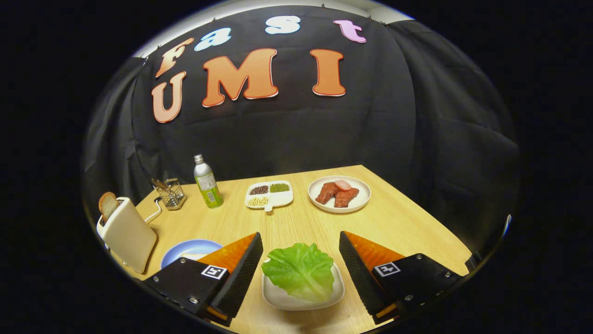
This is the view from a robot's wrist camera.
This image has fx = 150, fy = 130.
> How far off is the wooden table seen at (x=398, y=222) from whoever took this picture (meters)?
Approximately 0.330 m.
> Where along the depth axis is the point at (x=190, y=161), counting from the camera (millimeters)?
Approximately 679 mm.
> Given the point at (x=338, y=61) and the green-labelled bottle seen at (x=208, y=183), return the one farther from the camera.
The point at (x=338, y=61).
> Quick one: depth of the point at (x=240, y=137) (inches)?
Approximately 25.7 in.
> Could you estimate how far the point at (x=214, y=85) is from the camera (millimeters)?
Approximately 509 mm.
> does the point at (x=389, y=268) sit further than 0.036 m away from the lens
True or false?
True.
